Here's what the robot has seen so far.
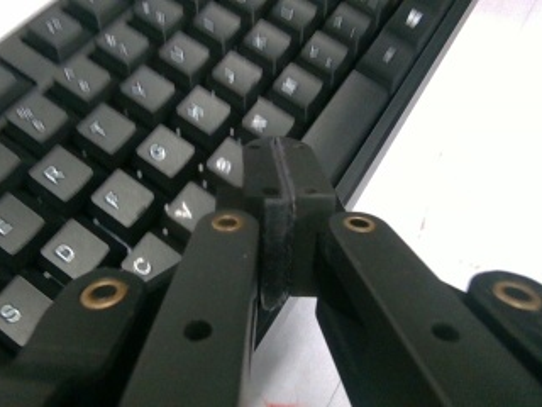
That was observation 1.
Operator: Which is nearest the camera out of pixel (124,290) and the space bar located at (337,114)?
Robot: Pixel (124,290) is closer.
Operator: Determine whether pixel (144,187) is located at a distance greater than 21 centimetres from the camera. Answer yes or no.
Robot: No.
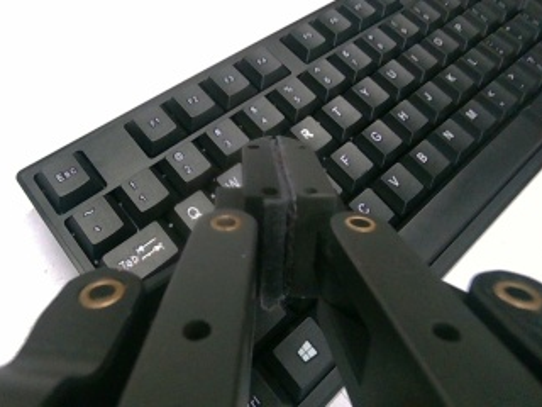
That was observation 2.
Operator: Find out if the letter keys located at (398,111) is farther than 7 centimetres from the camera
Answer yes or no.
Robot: Yes.
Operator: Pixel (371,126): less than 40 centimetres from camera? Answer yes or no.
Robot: Yes.
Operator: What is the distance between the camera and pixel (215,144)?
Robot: Looks like 14.0 centimetres.
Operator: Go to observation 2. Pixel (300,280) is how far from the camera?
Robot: Approximately 9.0 centimetres.
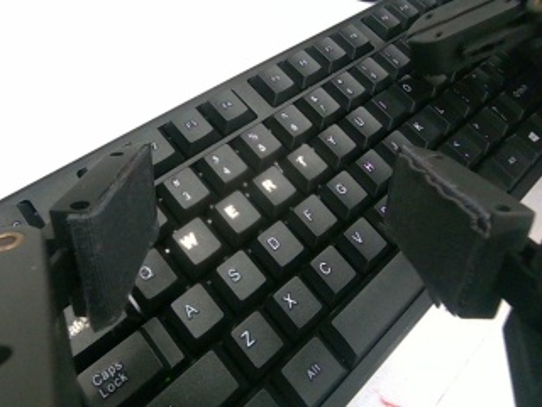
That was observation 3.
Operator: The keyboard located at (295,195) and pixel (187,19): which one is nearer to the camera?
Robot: The keyboard located at (295,195) is the nearer one.
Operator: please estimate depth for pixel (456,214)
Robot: About 8.2 centimetres.
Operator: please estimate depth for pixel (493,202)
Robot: Somewhere near 7.9 centimetres.
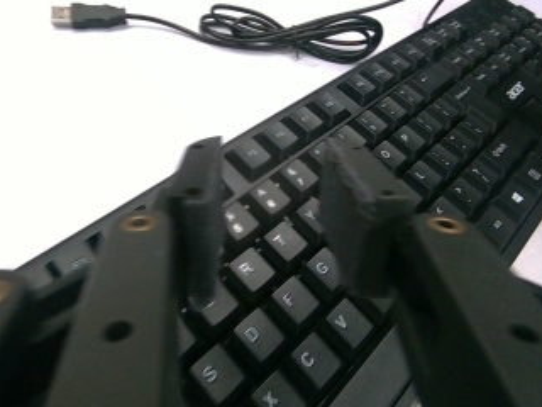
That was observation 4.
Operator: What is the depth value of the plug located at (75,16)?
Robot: I'd say 22.2 centimetres.
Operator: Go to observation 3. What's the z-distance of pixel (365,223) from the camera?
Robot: Somewhere near 14.7 centimetres.
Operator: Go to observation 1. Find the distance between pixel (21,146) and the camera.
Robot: Roughly 10.7 centimetres from the viewpoint.
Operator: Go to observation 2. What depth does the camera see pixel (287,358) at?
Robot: Around 11.3 centimetres.
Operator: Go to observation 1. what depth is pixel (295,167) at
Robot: Close to 9.1 centimetres.
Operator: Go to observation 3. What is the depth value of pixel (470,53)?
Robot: Looks like 16.6 centimetres.
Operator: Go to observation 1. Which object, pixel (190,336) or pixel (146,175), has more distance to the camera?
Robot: I'd go with pixel (146,175).
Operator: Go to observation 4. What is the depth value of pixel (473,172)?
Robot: Maybe 19.1 centimetres.
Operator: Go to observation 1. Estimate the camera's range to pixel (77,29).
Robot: About 12.0 centimetres from the camera.
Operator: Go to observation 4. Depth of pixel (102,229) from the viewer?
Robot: Roughly 13.3 centimetres from the viewpoint.
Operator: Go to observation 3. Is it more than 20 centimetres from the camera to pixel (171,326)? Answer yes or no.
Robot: No.
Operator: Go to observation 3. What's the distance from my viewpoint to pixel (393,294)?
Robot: Maybe 13.8 centimetres.
